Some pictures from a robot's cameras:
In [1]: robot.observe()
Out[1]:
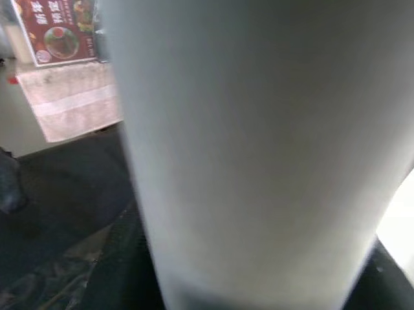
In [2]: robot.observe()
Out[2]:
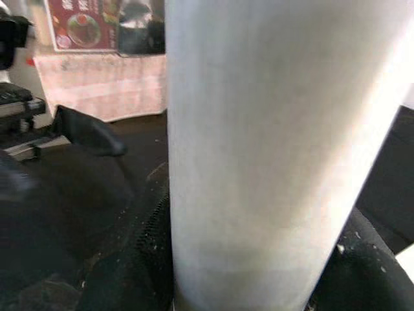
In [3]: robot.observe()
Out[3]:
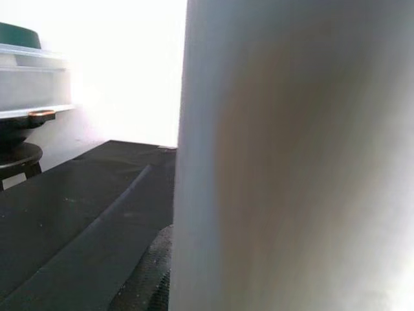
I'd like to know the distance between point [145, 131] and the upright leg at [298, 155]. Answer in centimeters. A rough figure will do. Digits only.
81
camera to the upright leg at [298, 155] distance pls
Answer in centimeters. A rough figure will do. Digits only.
4
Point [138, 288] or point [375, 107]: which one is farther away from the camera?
point [138, 288]
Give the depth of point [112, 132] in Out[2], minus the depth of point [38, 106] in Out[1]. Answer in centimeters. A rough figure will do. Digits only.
-47
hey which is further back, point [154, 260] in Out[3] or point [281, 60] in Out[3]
point [154, 260] in Out[3]
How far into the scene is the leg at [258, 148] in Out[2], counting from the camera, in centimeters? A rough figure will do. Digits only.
5
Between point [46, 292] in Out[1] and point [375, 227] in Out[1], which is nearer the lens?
point [375, 227] in Out[1]
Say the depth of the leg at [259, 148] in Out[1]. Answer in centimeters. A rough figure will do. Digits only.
5
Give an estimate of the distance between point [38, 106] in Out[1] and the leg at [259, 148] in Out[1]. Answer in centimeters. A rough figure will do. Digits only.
77
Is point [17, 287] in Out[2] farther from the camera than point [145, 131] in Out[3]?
no
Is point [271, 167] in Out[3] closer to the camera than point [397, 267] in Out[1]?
yes
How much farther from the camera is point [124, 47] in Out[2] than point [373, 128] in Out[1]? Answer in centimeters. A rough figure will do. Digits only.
65
